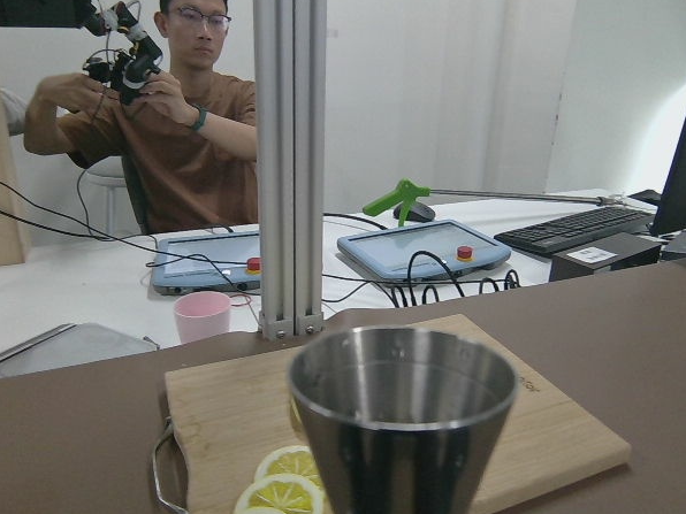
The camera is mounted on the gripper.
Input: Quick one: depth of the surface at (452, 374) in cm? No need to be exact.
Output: The surface at (452, 374) sits about 19 centimetres away.
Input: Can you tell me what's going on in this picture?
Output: A metal cup stands in front of a wooden cutting board with lemon slices, while a man in a brown shirt handles a black mechanical device behind a white table.
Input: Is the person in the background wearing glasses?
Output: Yes, he is
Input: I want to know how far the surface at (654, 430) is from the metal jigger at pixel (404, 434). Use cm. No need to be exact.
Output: Around 42 centimetres, point to point.
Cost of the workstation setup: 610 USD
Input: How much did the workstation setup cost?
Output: 610 USD
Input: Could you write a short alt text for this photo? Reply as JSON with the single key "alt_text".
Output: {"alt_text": "Metal cup and lemon slices by a wooden cutting board, with a man handling a black device in the background"}
